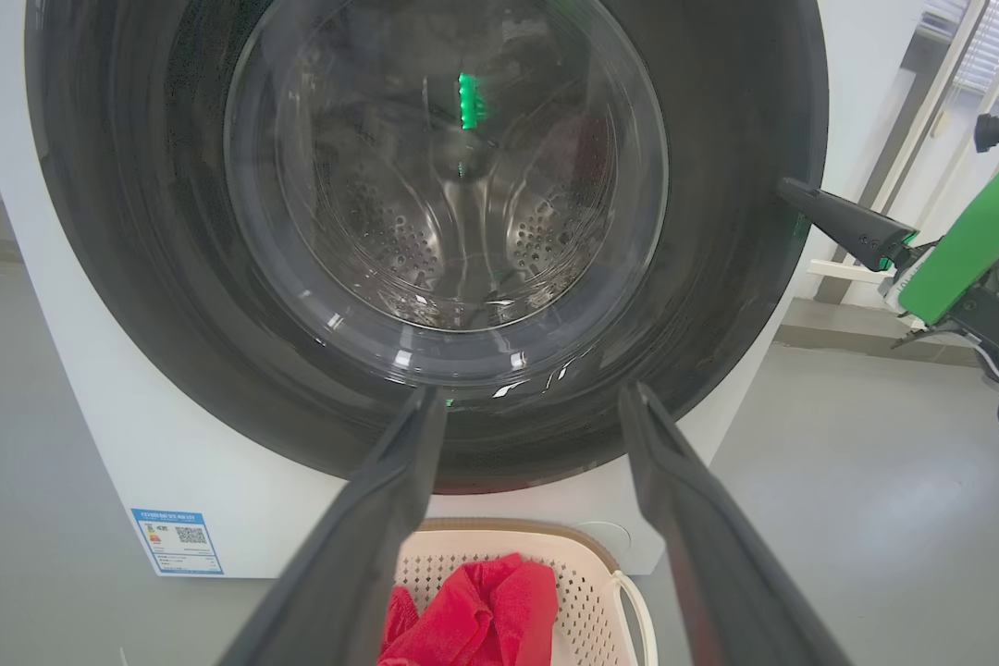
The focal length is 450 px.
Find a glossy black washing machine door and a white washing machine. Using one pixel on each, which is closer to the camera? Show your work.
Glossy black washing machine door: at (170, 231), depth: about 27.7 cm
White washing machine: at (175, 457), depth: about 38.9 cm
Comparison: 27.7 < 38.9
Answer: glossy black washing machine door
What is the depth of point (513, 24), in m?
0.27
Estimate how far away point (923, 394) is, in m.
1.17
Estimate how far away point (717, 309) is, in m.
0.34
